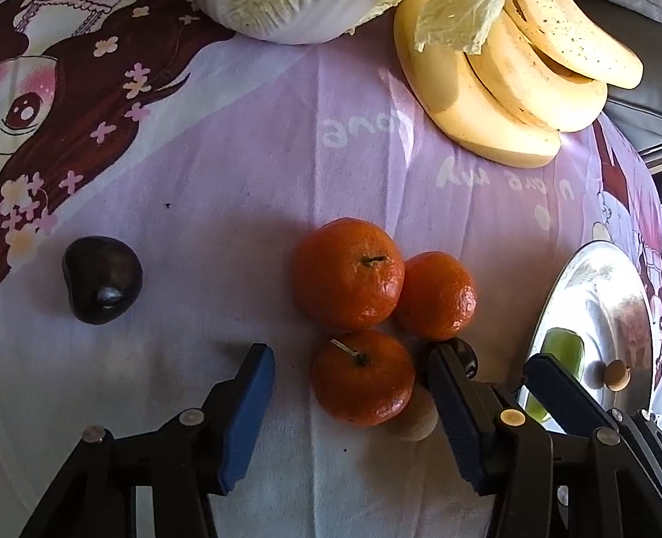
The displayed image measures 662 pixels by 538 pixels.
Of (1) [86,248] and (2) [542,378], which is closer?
(1) [86,248]

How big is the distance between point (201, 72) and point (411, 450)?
0.20 metres

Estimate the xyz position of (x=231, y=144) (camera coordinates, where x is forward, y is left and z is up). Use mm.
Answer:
(129, 41, 50)

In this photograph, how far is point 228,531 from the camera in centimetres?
10.3

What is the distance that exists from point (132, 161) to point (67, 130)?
0.04 meters

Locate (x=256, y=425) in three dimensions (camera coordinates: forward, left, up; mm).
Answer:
(97, 23, -48)

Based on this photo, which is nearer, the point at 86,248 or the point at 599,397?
the point at 86,248

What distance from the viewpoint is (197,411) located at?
0.08m

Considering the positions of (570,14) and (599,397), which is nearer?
(570,14)

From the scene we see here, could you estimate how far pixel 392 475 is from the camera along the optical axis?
13.3 cm

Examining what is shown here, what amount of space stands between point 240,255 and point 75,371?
7.9 cm

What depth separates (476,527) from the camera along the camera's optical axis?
142 mm

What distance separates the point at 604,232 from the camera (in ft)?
0.76

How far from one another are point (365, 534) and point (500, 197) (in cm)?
19.7

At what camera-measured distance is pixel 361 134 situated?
0.495 ft

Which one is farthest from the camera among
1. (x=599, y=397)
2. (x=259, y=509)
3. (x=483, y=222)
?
(x=599, y=397)

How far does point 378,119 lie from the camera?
0.513ft

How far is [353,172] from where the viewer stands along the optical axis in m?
0.15

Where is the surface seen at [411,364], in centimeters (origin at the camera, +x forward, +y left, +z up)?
(12.0, -2.9, -3.5)

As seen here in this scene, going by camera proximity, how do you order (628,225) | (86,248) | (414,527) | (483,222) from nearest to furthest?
(86,248) → (414,527) → (483,222) → (628,225)

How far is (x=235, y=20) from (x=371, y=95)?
7.8 cm

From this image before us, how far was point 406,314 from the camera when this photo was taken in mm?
132

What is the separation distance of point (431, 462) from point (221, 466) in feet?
0.37
